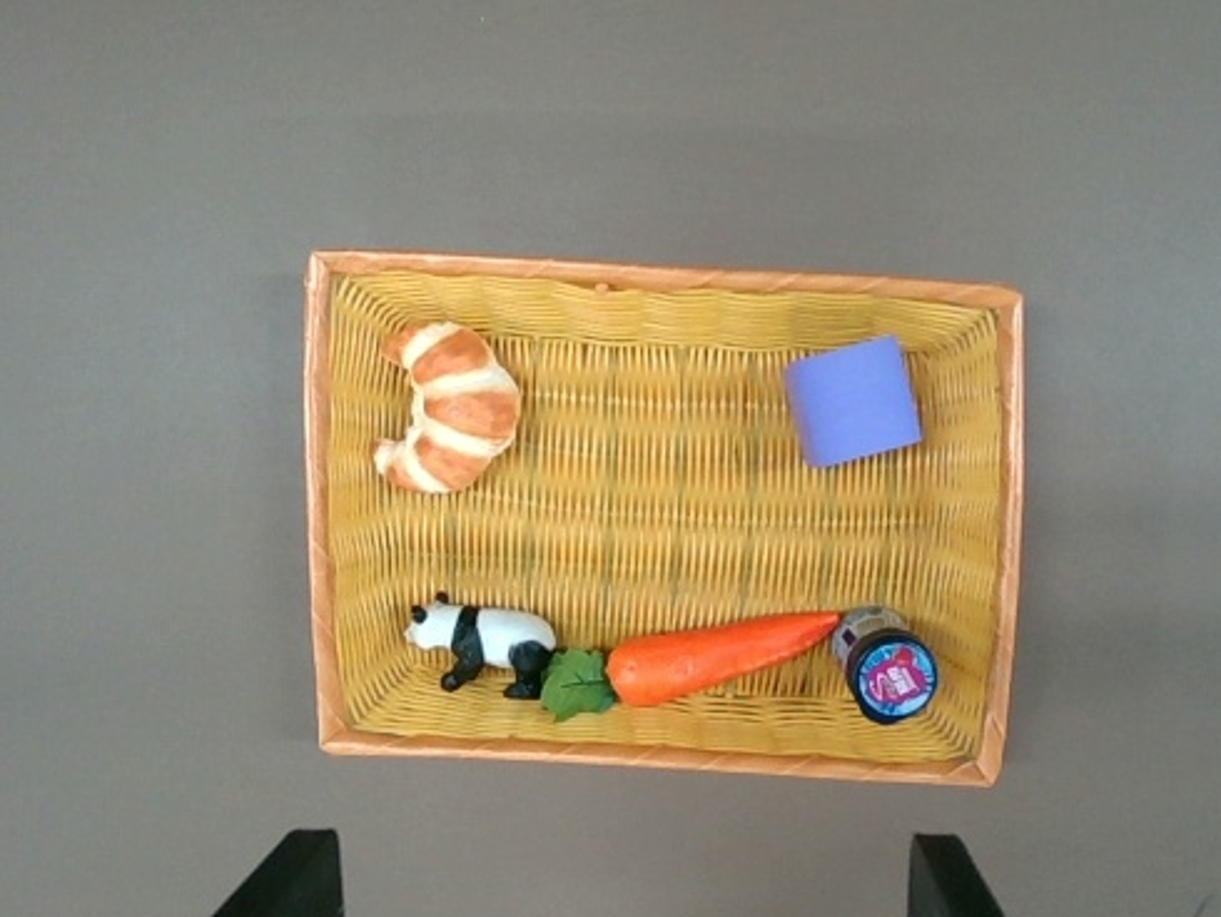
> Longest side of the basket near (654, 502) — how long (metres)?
It's 0.40 m long.
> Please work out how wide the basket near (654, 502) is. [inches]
11 in, roughly.
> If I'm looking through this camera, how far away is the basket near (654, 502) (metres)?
Looks like 0.60 m.
